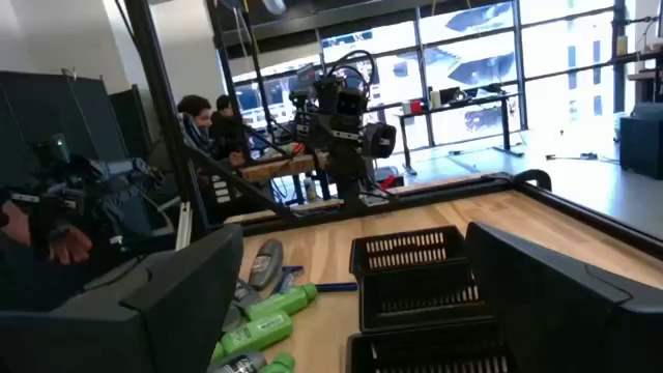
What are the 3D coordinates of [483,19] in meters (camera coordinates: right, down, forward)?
(1.687, -1.833, 3.664)

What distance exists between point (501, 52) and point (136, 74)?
12.297ft

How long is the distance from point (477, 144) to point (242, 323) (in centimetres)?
400.7

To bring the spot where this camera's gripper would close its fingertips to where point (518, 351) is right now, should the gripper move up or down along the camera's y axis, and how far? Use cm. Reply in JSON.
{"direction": "down", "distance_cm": 2.3}

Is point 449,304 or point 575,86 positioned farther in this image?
point 575,86

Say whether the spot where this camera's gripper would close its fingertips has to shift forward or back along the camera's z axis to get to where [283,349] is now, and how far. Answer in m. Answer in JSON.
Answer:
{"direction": "forward", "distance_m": 0.280}

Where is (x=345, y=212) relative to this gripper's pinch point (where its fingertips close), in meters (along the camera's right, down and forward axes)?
(0.026, 0.042, 0.668)

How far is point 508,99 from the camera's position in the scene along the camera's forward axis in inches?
146.97

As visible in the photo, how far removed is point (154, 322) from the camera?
6.1 cm

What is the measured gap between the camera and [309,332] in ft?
1.350

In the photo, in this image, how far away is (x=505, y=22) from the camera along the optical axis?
365.6cm

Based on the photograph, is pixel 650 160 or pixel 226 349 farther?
pixel 650 160

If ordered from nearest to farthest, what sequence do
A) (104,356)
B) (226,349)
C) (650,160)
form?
1. (104,356)
2. (226,349)
3. (650,160)

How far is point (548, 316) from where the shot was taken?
0.239 ft

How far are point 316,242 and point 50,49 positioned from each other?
3489 millimetres

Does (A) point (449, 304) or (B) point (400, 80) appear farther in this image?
(B) point (400, 80)

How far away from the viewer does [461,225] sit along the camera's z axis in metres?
0.634

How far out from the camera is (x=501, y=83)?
12.424 feet

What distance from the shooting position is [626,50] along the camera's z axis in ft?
11.538

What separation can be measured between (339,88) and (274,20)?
3588mm

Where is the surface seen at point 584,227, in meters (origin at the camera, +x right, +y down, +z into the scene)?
(0.408, 0.065, 0.533)

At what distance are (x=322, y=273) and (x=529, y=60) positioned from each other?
4.158 meters

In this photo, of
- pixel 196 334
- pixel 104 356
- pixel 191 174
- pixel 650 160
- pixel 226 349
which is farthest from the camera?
pixel 650 160

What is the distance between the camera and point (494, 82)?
3.795 meters

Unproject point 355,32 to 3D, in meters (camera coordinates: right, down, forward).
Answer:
(0.298, -1.733, 3.789)

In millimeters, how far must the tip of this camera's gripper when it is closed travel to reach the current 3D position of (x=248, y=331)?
338

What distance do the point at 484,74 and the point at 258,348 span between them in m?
4.119
